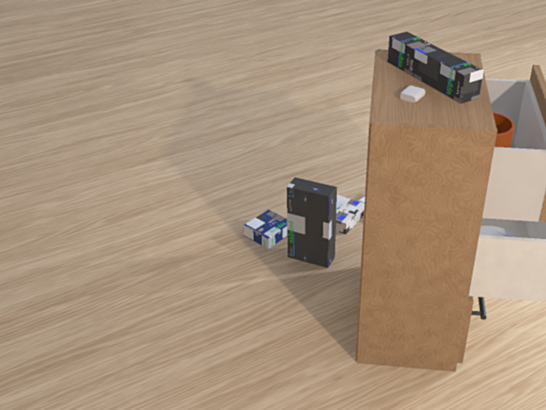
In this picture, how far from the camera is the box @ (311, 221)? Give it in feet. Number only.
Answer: 4.8
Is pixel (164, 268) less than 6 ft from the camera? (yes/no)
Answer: Yes.
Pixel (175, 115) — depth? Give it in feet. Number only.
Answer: 6.9
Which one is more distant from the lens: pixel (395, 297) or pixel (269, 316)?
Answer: pixel (269, 316)
